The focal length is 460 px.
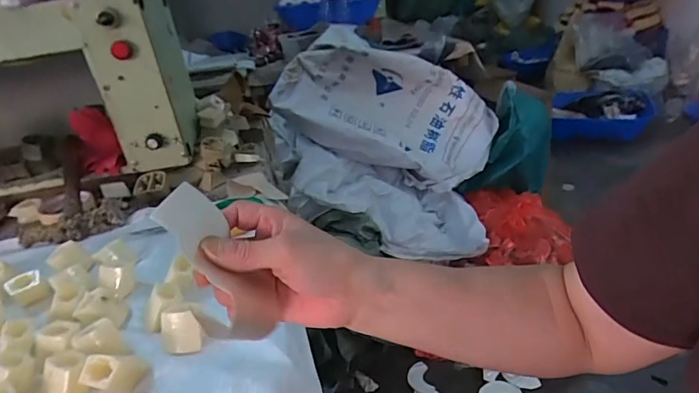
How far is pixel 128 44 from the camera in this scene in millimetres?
681

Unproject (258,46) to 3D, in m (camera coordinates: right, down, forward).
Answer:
(-0.366, -0.599, 1.821)

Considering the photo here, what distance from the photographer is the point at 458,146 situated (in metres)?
1.486

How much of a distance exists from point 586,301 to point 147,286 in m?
0.462

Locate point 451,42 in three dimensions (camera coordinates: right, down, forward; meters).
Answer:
(0.433, -0.657, 1.944)

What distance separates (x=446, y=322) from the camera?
1.079 ft

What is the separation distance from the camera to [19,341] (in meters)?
0.439

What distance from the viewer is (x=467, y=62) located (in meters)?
1.884

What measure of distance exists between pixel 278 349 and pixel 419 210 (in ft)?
3.237

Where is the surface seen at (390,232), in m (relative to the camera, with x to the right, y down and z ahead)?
(0.112, 0.099, 1.246)

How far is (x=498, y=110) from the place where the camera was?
5.242 ft

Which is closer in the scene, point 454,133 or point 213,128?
point 213,128

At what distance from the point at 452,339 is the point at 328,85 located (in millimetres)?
1088

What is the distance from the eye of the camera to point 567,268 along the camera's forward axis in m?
0.356

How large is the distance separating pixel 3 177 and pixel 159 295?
526 millimetres

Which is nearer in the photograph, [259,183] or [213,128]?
[259,183]

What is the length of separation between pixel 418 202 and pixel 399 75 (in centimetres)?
41.4

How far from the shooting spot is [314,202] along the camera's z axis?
3.763 feet

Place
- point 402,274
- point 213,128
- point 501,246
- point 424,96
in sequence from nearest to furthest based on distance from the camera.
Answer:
1. point 402,274
2. point 213,128
3. point 501,246
4. point 424,96

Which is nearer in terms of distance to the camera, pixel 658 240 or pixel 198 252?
pixel 658 240

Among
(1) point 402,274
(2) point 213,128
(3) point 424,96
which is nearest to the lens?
(1) point 402,274

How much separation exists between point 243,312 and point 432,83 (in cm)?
132.2

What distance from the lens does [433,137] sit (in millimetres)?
1484
